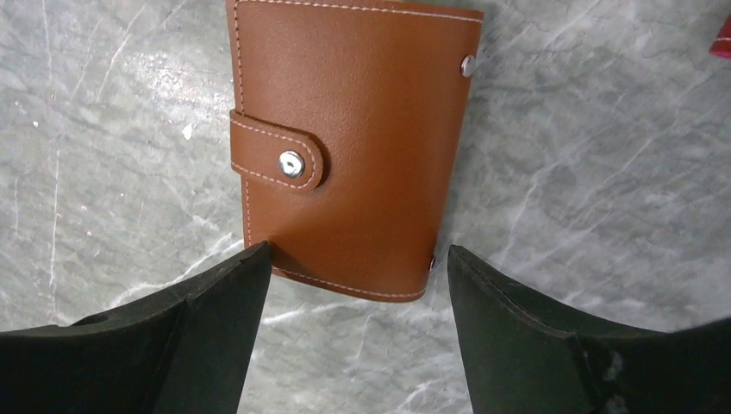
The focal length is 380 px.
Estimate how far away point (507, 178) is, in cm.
13.9
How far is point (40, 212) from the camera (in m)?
0.193
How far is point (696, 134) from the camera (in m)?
0.121
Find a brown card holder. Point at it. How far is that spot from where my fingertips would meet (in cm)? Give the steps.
Where the fingertips would meet: at (357, 252), depth ≈ 14.9 cm
Brown card holder: at (353, 68), depth ≈ 11.3 cm
Ahead = object depth - fingertip depth = 11.3 - 14.9 = -3.6 cm
Right of the fingertips ≈ 0.0 cm
Down from the fingertips ≈ -6.0 cm
Total distance = sqrt(ahead^2 + right^2 + down^2) = sqrt((-3.6)^2 + 0.0^2 + (-6.0)^2) = 7.0 cm
